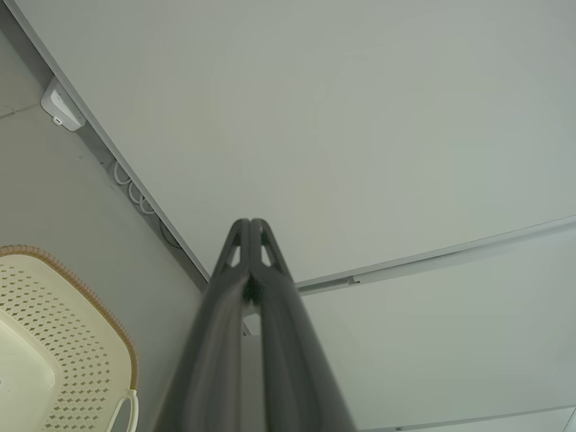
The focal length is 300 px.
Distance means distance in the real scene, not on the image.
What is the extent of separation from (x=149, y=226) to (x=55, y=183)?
0.29 m

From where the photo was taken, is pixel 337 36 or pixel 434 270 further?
pixel 434 270

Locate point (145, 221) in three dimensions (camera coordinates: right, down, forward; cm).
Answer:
(-40.9, 1.5, 80.7)

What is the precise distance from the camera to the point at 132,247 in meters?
0.72

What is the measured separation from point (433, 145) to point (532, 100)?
0.20m

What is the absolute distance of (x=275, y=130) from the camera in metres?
0.64

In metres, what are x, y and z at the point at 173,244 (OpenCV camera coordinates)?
(-0.363, 0.091, 0.907)

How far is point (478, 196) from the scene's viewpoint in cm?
75.7

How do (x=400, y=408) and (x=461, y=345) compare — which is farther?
(x=400, y=408)

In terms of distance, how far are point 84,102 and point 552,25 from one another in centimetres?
92.7

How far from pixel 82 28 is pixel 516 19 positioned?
80.0 centimetres

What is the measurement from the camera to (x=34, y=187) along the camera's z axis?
508 mm

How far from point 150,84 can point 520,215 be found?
3.070ft

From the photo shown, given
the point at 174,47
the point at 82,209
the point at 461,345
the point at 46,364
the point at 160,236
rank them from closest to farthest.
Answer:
the point at 46,364 → the point at 174,47 → the point at 82,209 → the point at 160,236 → the point at 461,345

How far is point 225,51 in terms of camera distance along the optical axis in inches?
21.45

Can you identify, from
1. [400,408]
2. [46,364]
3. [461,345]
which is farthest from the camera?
[400,408]

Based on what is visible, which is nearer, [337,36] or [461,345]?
[337,36]

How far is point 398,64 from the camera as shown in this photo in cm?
57.4

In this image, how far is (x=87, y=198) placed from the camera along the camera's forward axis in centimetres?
62.5

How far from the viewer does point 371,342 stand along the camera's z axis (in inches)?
44.18

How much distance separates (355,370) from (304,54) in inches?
46.62

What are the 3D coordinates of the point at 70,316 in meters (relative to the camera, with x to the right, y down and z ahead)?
(-0.327, 0.153, 0.413)

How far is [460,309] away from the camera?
100.3cm
